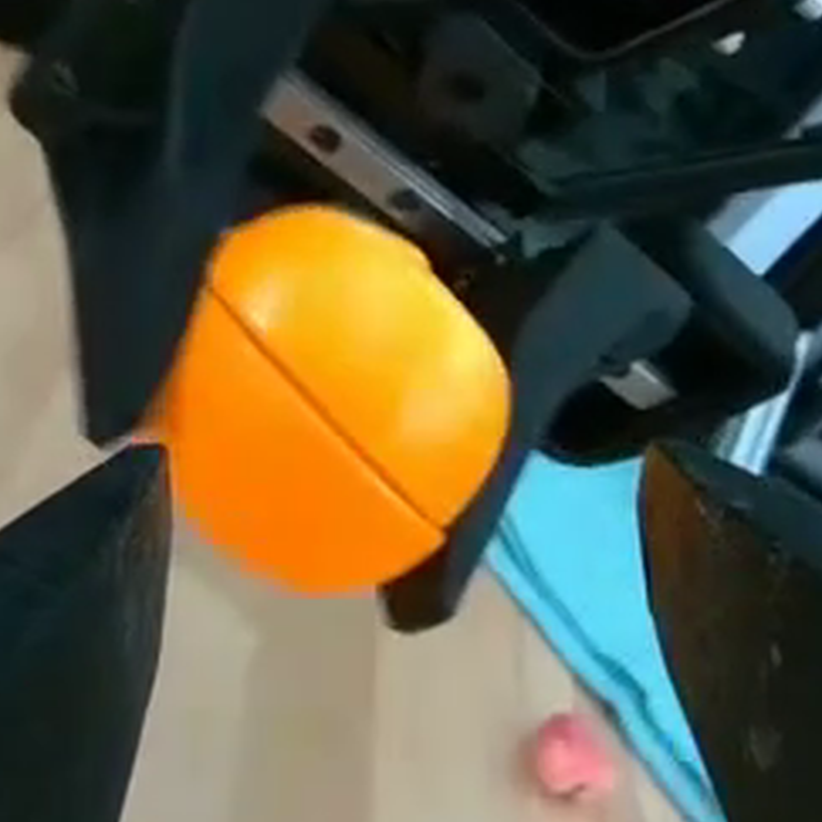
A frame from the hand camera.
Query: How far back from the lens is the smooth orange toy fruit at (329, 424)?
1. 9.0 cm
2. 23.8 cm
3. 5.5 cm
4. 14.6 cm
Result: 4.
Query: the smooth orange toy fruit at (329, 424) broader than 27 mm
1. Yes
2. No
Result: 1.
